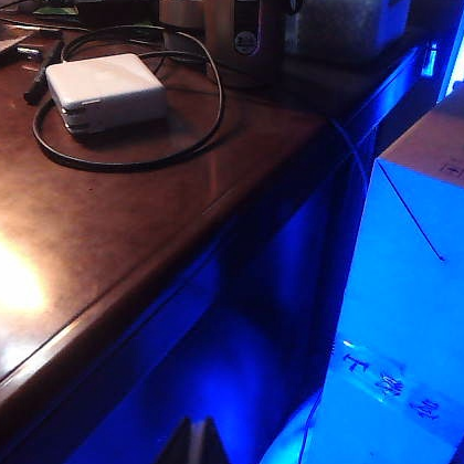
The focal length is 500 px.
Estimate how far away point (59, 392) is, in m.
0.224
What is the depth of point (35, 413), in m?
0.215
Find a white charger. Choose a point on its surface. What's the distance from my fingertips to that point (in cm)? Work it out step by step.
Where the fingertips would meet: pixel (196, 427), depth ~ 9.6 cm
White charger: pixel (101, 94), depth ~ 38.2 cm
Ahead = object depth - fingertip depth = 38.2 - 9.6 = 28.6 cm
Right of the fingertips ~ -9.9 cm
Down from the fingertips ~ -14.1 cm
Total distance = sqrt(ahead**2 + right**2 + down**2) = sqrt(28.6**2 + (-9.9)**2 + (-14.1)**2) = 33.4 cm
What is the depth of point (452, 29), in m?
0.649
